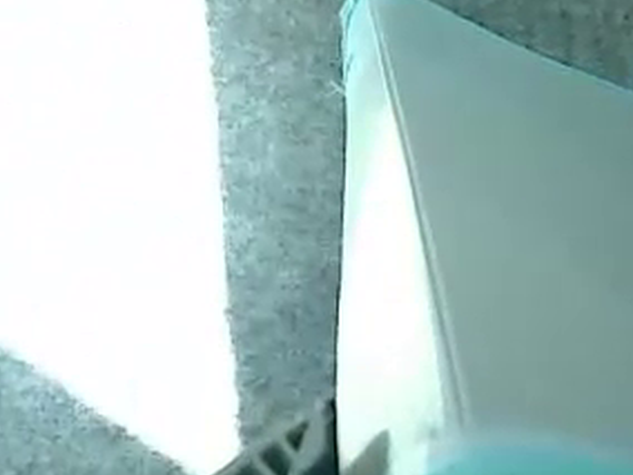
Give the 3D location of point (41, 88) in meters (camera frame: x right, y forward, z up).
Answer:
(-0.077, 0.304, 0.042)

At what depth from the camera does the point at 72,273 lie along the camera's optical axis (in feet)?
0.927

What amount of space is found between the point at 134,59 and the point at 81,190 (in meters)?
0.043

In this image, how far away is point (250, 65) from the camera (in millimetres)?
301

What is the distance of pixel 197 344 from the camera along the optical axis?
272 mm

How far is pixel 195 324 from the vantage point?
0.274 m

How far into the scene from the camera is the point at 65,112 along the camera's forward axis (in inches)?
11.83

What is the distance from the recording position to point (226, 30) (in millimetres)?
306

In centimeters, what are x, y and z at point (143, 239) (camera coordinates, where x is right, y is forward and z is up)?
(-4.7, 28.4, -0.1)

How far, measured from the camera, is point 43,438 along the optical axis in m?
0.266

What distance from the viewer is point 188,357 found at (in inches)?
10.65

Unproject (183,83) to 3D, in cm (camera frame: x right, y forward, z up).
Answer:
(-3.7, 30.1, 4.4)

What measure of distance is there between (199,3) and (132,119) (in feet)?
0.135

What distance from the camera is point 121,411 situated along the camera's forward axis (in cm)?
26.7
